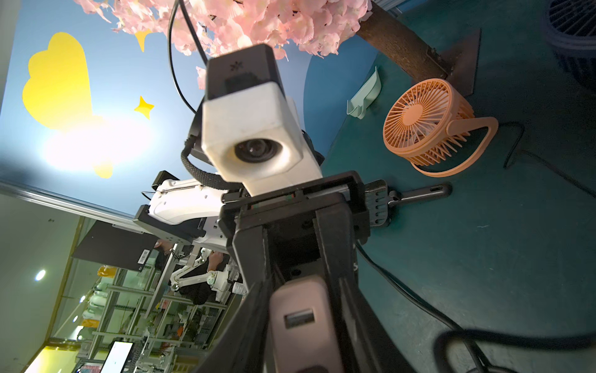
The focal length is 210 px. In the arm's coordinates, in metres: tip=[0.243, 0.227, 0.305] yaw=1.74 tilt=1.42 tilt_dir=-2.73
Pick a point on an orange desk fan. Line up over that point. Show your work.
Orange desk fan: at (429, 121)
Where the gripper would land: (571, 362)
Gap right in the picture ~ 0.050 m, ignoring height (the point only appears left of the landing spot because of the viewpoint)
Gap up in the picture ~ 0.263 m
Picture right, in the arm's axes = (cos(yaw), sin(yaw)) = (cos(1.74), sin(1.74)) = (-0.168, 0.986)
Picture up, in the arm's axes = (-sin(yaw), cos(yaw)) = (-0.986, -0.168)
Move = gap right * picture right + gap up * picture up = 0.050 * (-0.168, 0.986) + 0.263 * (-0.986, -0.168) = (-0.268, 0.005) m
Target = tip + move = (0.243, 0.227) + (-0.268, 0.005) = (-0.025, 0.232) m
Distance to move = sqrt((-0.268)**2 + 0.005**2) = 0.268 m
Lined up already (within 0.02 m)? 0.268 >= 0.02, so no
